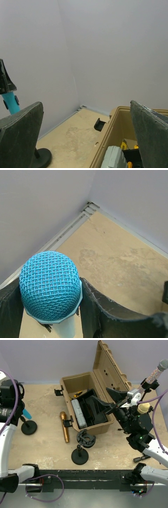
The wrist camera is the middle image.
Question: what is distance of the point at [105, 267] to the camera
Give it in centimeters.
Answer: 56.3 centimeters.

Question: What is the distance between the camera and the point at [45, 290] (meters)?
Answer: 0.111 meters.

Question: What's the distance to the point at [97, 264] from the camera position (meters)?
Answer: 0.563 meters.

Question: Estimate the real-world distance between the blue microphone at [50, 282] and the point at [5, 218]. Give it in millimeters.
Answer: 295 millimeters.

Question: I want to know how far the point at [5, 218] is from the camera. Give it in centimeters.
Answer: 34.0 centimeters.

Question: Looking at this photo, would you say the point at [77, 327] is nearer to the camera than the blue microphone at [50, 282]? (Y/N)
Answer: N.

